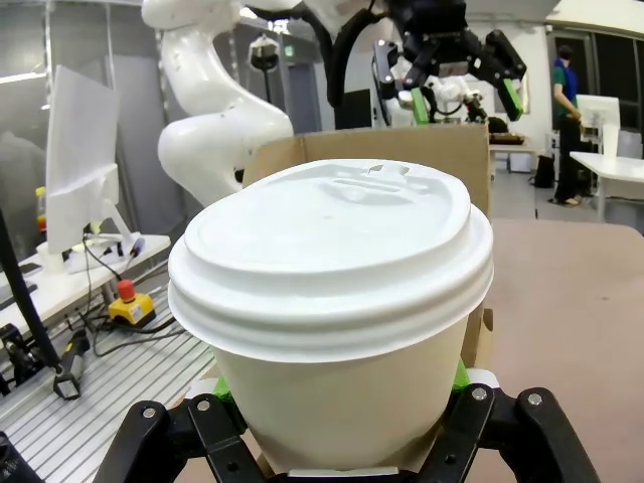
- distance camera the cup at (x=338, y=302)
- Approx. 64 mm
- Quick one: depth of the surface at (x=76, y=214)?
- Approx. 646 mm
- Estimate how far from the lens the surface at (x=586, y=359) is.
- Approx. 285 mm
- Looking at this photo, is the surface at (x=242, y=294) or the surface at (x=462, y=36) farther from where the picture was taken?
- The surface at (x=462, y=36)
- Find the distance between the surface at (x=319, y=331) and the camera.
- Approx. 63 mm
- What distance is the surface at (x=377, y=254) from the camera at?
- Approx. 68 mm
- What's the distance between the surface at (x=76, y=214) and the surface at (x=242, y=294)?
- Approx. 766 mm
